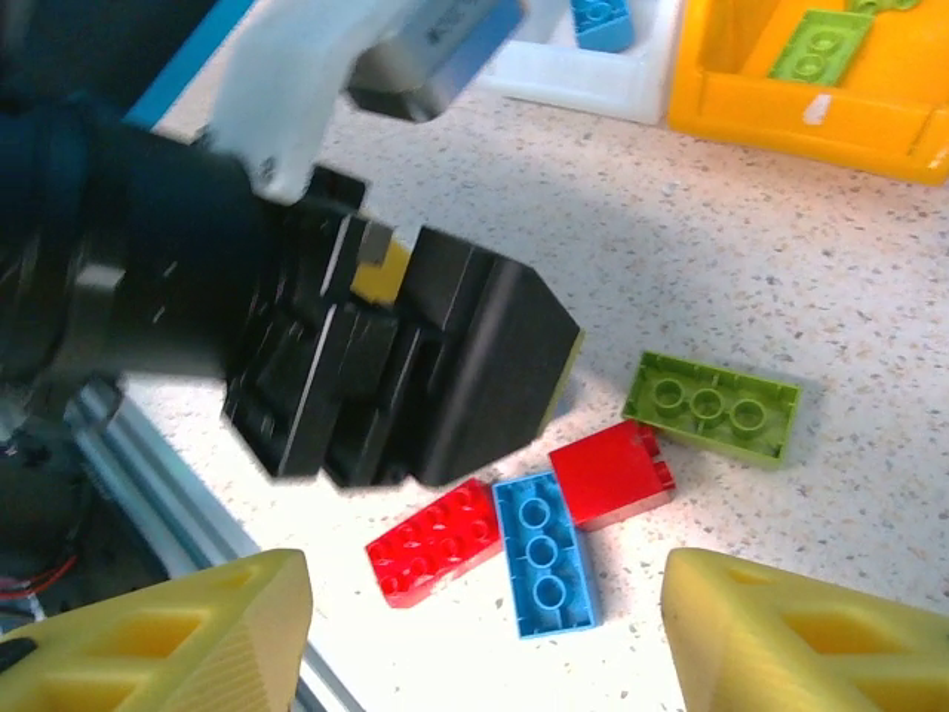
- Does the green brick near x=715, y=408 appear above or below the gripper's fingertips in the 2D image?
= above
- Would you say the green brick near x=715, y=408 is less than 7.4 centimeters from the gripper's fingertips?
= no
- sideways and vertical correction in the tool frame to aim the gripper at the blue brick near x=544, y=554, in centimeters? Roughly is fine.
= right: 3 / down: 11
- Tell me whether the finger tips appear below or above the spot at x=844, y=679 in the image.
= above
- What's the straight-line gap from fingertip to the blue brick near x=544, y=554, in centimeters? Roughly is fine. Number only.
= 16
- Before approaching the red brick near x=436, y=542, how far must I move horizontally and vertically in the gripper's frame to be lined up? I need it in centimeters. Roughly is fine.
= left: 2 / down: 12
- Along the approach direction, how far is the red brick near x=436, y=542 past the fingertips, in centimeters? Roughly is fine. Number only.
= 13
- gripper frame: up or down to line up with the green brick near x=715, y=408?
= down
